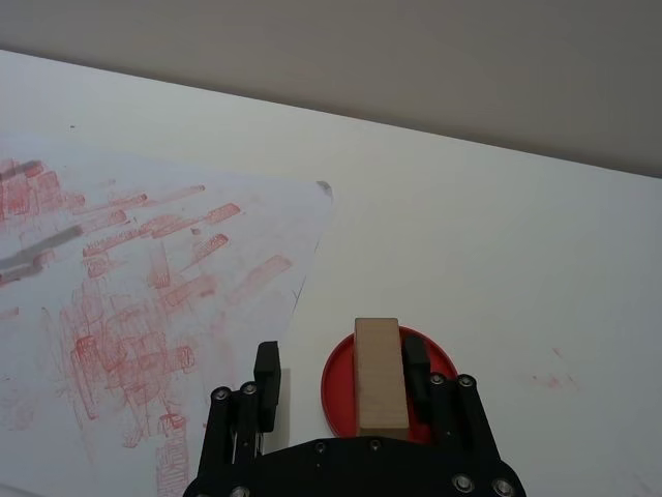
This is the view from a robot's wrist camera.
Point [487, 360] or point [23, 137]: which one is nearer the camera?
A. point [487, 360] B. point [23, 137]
A
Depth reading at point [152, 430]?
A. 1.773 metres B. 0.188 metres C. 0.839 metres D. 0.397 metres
B
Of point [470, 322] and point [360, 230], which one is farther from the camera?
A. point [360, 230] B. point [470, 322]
A
